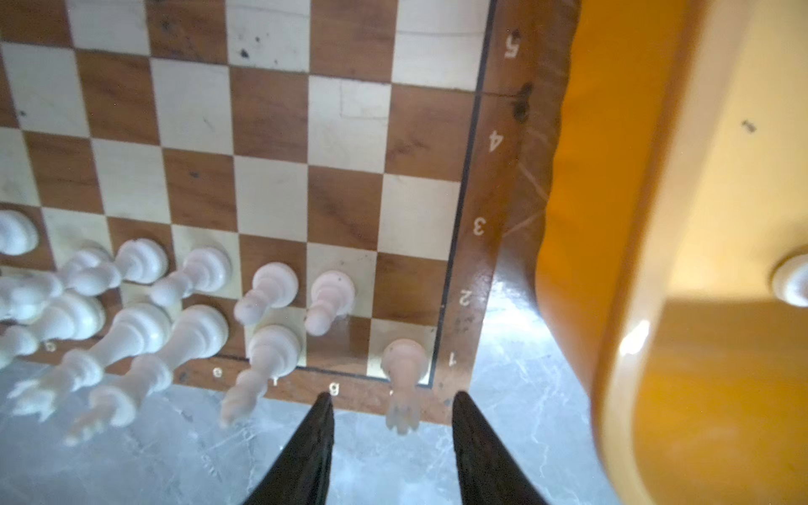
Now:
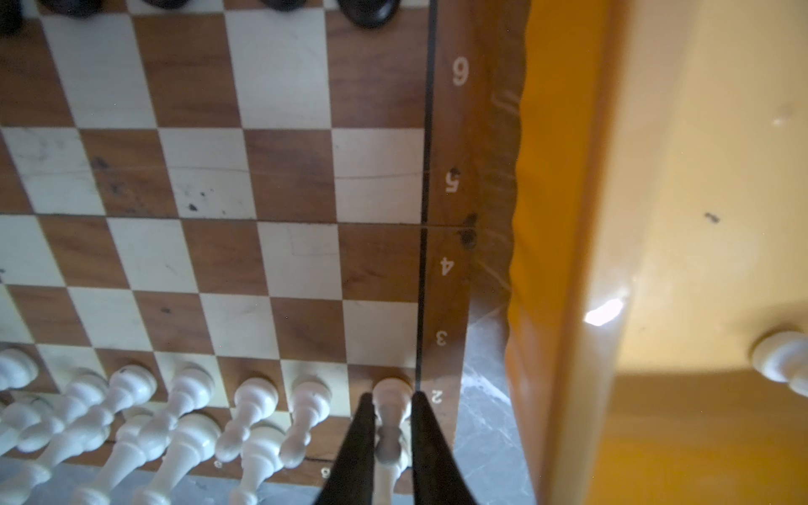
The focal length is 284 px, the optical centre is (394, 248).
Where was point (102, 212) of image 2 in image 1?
[147, 52]
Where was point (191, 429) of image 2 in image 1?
[200, 317]
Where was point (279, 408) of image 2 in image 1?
[297, 302]
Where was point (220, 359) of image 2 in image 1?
[242, 238]
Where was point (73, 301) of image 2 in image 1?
[95, 156]
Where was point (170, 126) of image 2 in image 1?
out of view
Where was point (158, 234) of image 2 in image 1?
[202, 82]
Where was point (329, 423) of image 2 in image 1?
[347, 325]
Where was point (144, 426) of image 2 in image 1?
[147, 311]
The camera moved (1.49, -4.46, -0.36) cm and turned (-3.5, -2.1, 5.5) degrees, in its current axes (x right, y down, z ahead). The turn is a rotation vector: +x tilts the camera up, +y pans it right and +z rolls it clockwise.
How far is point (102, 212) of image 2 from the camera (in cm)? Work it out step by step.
In image 1: (147, 52)
Lens distortion: small, but non-square pixels can throw off triangulation
Depth by eye ≈ 9.2 cm
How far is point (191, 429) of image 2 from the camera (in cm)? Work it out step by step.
In image 1: (200, 317)
Lens distortion: small, but non-square pixels can throw off triangulation
Depth by eye ≈ 11.5 cm
